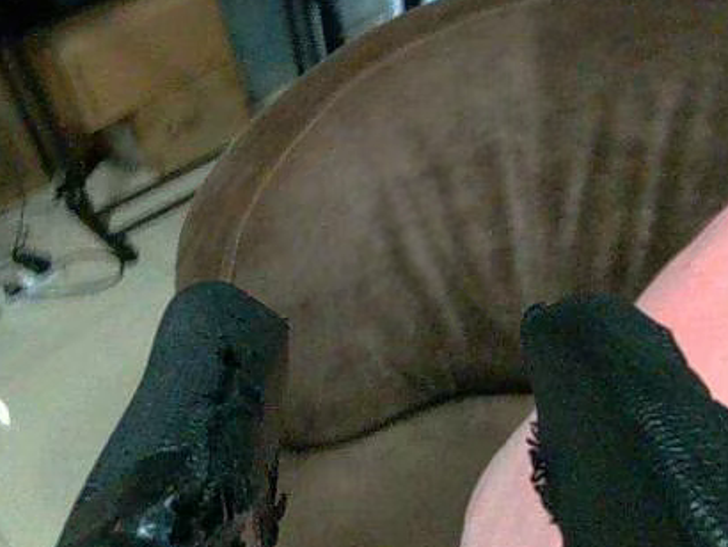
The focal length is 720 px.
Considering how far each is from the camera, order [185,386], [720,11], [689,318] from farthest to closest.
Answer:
[720,11]
[689,318]
[185,386]

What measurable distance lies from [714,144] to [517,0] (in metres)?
0.187

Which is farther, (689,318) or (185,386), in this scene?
(689,318)

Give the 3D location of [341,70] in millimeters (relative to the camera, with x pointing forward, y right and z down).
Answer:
(570, -17, -161)

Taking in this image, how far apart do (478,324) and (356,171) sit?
162 mm

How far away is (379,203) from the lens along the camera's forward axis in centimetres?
55.7

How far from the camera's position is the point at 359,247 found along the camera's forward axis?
1.837 ft

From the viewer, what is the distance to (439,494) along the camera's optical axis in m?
0.569

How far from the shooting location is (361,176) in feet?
1.812

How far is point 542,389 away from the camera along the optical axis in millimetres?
102

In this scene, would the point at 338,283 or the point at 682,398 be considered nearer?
the point at 682,398

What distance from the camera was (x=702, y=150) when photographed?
507mm

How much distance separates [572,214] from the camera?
1.820 feet

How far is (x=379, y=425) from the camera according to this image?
628 mm

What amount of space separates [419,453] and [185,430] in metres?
0.567

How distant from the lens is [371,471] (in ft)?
1.972

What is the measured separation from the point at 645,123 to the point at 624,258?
100 mm

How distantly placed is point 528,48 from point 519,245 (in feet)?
0.497

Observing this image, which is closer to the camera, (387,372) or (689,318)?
(689,318)

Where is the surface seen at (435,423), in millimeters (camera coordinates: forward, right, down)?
(640, 63, 131)

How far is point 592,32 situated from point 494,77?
7.8cm

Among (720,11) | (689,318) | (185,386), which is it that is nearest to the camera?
(185,386)

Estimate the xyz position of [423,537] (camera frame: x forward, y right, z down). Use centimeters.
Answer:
(53.4, 4.3, 19.1)
